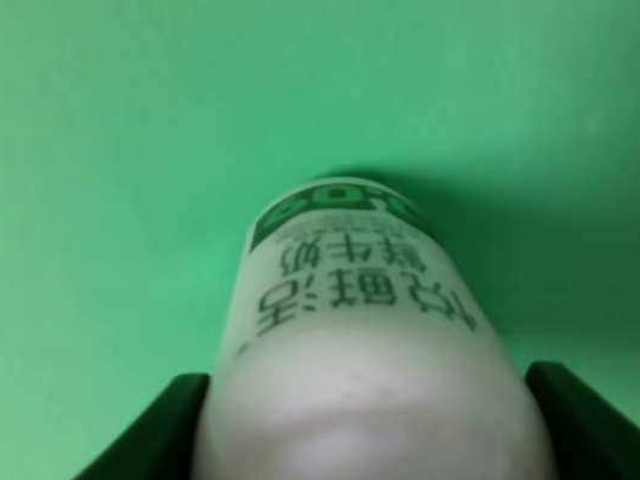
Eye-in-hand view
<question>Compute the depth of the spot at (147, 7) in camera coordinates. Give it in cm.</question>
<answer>20.5 centimeters</answer>
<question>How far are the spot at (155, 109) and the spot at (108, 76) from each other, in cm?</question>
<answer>1.6 centimeters</answer>
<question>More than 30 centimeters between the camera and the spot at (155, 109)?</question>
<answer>No</answer>
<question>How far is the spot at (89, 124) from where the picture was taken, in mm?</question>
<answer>216 millimeters</answer>
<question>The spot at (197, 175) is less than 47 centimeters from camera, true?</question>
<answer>Yes</answer>
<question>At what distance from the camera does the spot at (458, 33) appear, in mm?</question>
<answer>206 millimeters</answer>
